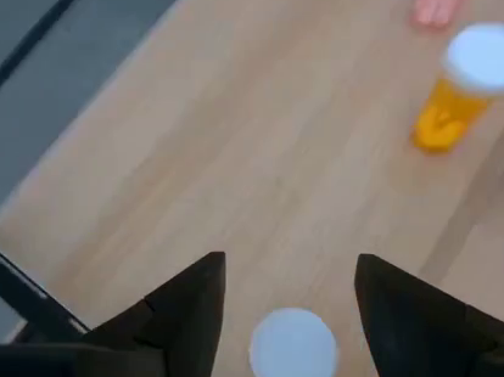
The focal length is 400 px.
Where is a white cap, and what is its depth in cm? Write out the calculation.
Pixel: (292, 349)
Endpoints: (250, 351), (336, 359)
Size in pixels = sqrt((336 - 250)^2 + (359 - 351)^2) = 86 px
Real size ≈ 2.6 cm
Distance from the camera = focal length * real size / size in pixels = 400 * 2.6 / 86 = 12.1 cm
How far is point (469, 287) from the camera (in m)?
0.31
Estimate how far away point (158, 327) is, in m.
0.06
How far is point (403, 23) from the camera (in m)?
0.22
